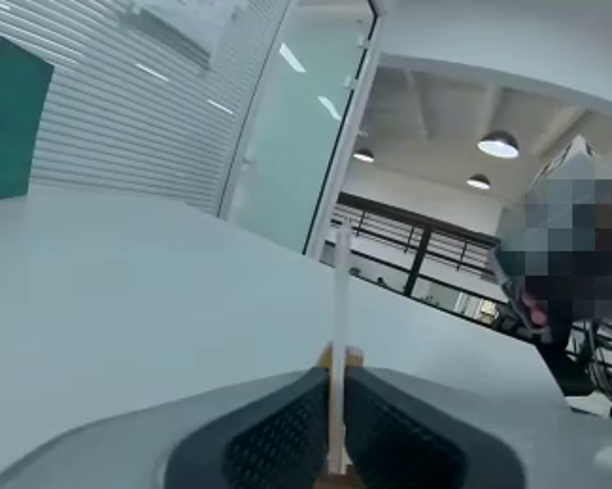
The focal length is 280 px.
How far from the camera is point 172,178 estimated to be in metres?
0.914

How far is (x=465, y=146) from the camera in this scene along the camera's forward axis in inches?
159.08

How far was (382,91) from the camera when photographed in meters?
4.427

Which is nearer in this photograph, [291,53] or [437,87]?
[291,53]

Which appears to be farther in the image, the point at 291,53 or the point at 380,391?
the point at 291,53

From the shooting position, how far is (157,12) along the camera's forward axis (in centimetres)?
62.6

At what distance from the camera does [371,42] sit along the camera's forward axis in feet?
5.813

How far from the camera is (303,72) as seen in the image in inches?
54.90

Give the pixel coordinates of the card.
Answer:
[339, 316]

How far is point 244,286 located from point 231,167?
2.758ft

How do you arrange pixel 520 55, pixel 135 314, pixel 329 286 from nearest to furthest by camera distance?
pixel 135 314 < pixel 329 286 < pixel 520 55

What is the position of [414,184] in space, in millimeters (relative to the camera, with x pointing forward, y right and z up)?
(4587, 1853, 1040)

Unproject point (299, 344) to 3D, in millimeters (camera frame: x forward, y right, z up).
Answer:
(288, -8, -103)

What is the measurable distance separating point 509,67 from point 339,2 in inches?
49.44

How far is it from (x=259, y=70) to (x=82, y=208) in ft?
2.868

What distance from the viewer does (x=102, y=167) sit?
70.2 centimetres

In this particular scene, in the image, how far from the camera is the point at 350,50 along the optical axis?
168.9cm

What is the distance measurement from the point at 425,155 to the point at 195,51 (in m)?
4.321
